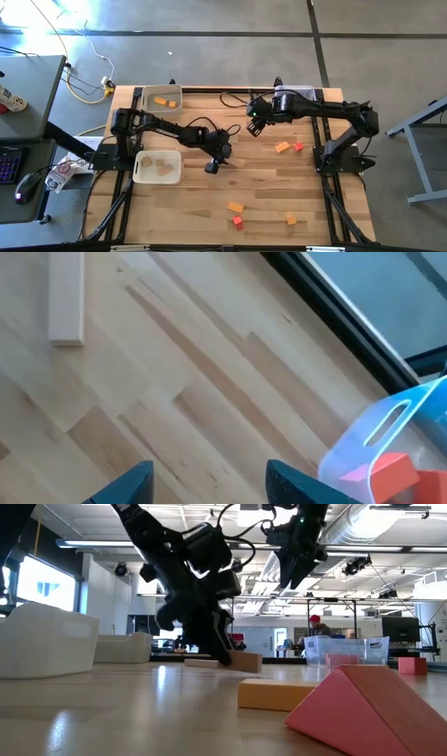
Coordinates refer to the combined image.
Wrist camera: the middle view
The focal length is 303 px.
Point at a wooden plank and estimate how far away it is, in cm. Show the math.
Pixel: (67, 299)
Opposite edges: (48, 299), (84, 299)
Span in pixels = 84 - 48 = 36 px
Real span ≈ 3.2 cm
Distance = focal length × real span / span in pixels = 303 × 3.2 / 36 = 26.9 cm
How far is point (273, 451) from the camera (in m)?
0.306
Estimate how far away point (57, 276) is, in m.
0.280
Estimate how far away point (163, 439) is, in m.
0.289
